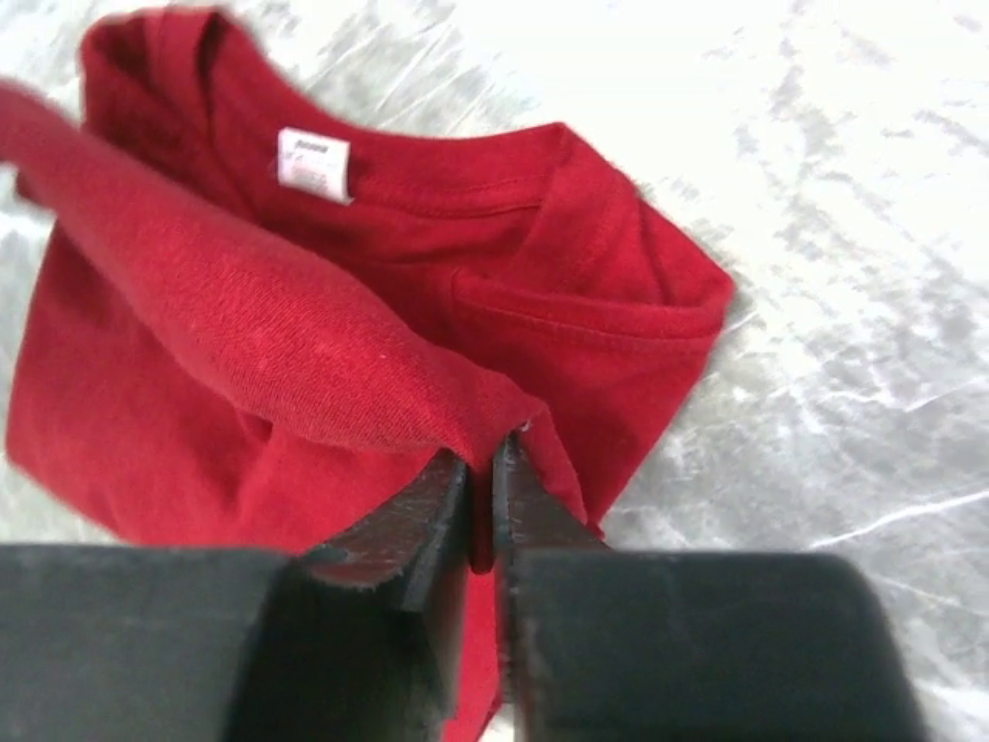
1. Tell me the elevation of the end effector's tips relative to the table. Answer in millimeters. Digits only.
68
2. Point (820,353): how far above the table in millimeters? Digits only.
0
